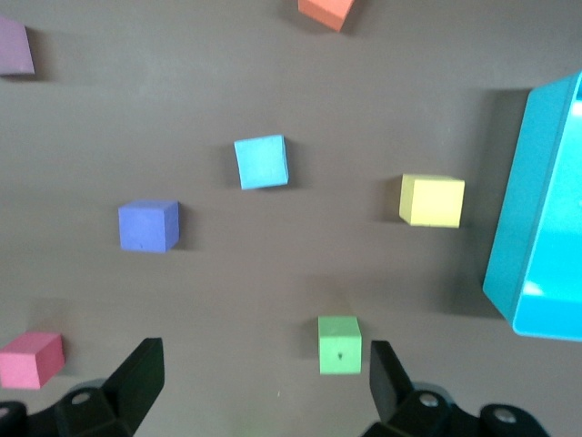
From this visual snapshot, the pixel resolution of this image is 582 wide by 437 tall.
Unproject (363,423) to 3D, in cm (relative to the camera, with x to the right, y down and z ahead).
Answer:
(12.1, 35.2, 60.3)

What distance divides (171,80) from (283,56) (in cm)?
15.7

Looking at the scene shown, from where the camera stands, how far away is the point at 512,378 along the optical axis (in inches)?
22.55

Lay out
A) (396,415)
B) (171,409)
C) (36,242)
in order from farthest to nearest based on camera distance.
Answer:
(171,409) > (36,242) > (396,415)

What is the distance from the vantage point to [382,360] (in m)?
0.130

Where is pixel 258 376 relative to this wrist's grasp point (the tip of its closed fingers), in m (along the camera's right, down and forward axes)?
(-0.047, 0.202, 0.423)

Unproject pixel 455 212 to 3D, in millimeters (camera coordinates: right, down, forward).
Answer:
(210, -10, 455)

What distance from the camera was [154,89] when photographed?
1.597ft

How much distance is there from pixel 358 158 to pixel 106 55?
376 mm

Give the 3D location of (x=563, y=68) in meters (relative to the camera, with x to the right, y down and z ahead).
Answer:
(0.359, -0.201, 0.464)

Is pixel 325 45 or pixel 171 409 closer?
pixel 325 45

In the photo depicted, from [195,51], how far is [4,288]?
485 mm

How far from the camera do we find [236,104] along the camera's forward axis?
19.20 inches

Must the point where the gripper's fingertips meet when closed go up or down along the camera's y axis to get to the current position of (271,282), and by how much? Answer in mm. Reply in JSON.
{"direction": "down", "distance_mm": 38}

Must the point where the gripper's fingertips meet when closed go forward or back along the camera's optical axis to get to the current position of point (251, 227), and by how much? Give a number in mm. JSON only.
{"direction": "forward", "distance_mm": 364}

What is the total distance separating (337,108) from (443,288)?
1.031 ft

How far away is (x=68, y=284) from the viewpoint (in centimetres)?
55.9

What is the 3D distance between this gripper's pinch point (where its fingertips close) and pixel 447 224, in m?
0.369

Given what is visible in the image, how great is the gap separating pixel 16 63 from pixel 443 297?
683 millimetres

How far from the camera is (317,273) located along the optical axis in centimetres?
54.2

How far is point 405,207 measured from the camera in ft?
1.614

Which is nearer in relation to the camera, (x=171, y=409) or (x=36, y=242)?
(x=36, y=242)

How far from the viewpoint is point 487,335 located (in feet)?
1.827

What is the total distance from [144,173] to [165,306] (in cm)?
21.3

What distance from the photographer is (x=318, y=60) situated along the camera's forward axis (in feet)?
1.546

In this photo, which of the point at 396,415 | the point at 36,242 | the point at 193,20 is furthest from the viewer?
the point at 36,242
